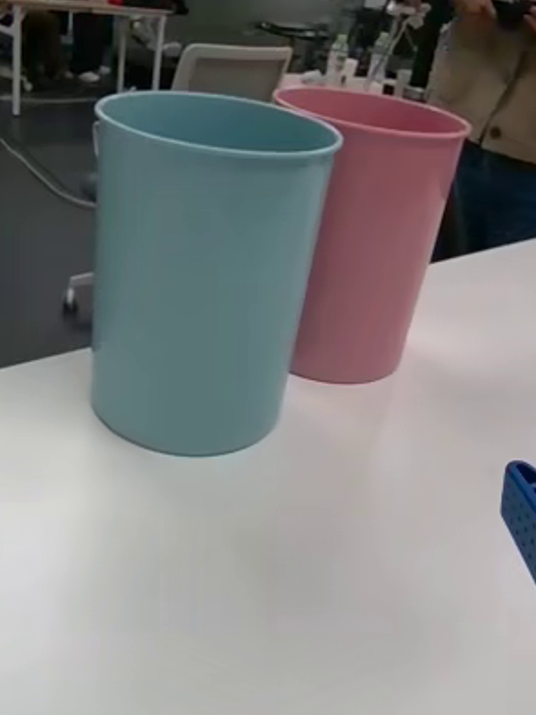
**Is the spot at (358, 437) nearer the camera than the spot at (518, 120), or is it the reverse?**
spot at (358, 437)

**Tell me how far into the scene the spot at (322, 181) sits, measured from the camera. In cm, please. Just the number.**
41.1

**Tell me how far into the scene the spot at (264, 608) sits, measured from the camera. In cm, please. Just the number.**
38.5

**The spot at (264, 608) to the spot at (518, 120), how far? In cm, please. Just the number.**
120.2

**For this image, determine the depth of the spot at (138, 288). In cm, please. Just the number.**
41.6

